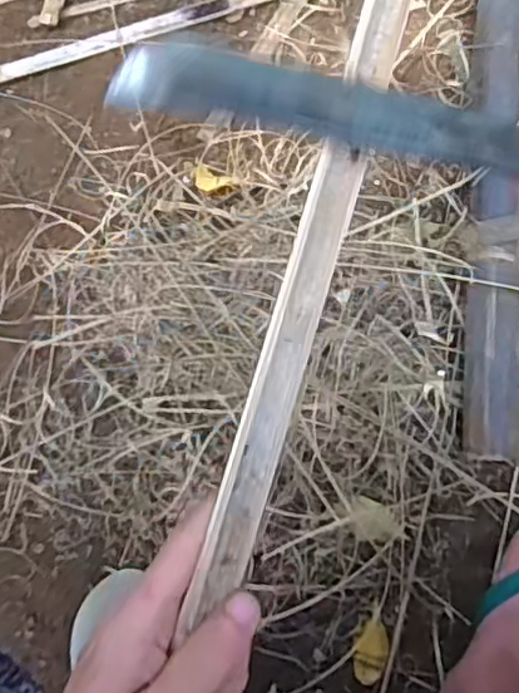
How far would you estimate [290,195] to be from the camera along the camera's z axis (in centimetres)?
88.1

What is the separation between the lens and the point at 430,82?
36.39 inches

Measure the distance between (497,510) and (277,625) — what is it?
10.06 inches

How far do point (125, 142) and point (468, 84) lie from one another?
0.460 meters

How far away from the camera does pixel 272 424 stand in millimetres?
347

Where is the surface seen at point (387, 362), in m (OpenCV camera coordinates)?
(0.145, 0.014, 0.808)

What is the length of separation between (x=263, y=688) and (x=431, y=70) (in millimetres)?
753

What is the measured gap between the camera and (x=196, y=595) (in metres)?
0.342

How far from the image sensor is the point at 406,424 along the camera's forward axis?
0.782 meters

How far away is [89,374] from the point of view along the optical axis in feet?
2.816

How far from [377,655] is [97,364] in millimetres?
428

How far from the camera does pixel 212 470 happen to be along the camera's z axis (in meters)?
0.807

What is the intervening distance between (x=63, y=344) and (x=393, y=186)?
44.2 centimetres

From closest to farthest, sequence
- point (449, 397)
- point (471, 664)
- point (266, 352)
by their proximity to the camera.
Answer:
point (266, 352) → point (471, 664) → point (449, 397)

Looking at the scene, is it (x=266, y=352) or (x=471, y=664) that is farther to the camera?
(x=471, y=664)

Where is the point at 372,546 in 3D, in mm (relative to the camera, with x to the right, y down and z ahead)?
(119, 200, 773)

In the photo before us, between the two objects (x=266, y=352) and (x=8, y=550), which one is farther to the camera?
(x=8, y=550)

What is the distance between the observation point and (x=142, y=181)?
910 millimetres

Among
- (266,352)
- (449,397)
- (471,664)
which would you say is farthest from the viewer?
(449,397)

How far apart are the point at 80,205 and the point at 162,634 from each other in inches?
26.68

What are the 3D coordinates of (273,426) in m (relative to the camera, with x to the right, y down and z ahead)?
(0.008, 0.035, 0.348)

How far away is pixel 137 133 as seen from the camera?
3.064 feet
